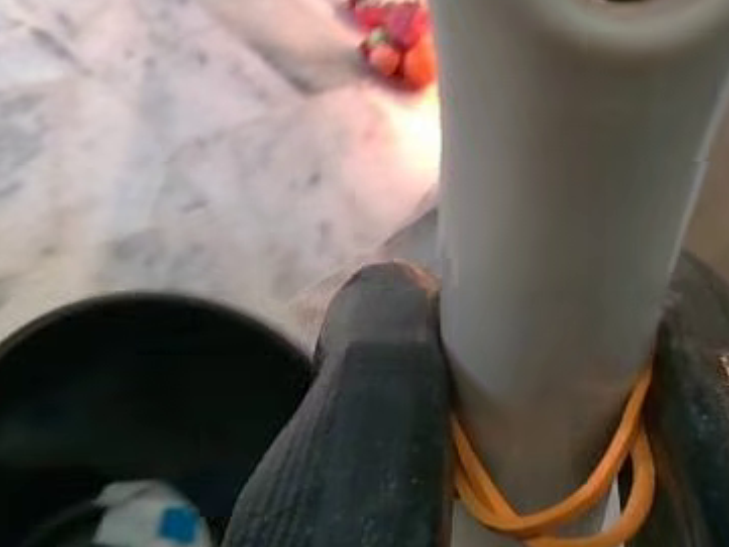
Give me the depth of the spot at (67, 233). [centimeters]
105.6 cm
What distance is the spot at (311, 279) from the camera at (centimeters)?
114.5 cm
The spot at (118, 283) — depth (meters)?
1.031 m
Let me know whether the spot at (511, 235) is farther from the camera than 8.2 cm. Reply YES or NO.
NO
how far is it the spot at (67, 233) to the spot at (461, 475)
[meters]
1.048 m
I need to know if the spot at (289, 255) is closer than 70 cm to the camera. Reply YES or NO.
NO
